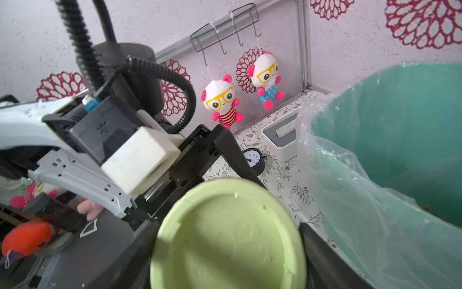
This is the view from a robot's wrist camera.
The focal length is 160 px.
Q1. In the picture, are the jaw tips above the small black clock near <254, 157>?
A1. No.

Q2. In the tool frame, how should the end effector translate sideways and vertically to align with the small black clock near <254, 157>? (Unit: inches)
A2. It's 3.1in to the right and 7.5in down.

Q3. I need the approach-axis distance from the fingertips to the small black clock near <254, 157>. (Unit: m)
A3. Something like 0.392m.

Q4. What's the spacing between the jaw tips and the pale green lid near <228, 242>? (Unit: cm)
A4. 1.6cm from the fingertips.

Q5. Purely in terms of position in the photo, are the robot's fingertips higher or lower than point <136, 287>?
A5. In the photo, the robot's fingertips appear higher than point <136, 287>.

